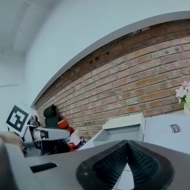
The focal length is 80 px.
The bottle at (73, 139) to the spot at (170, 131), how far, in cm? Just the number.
41.3
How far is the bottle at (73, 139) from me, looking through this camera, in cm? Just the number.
24.8
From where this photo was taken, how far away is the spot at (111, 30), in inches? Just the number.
19.5
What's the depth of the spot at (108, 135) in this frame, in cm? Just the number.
47.3
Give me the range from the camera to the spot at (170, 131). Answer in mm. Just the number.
240
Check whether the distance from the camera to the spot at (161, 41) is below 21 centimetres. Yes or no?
No.
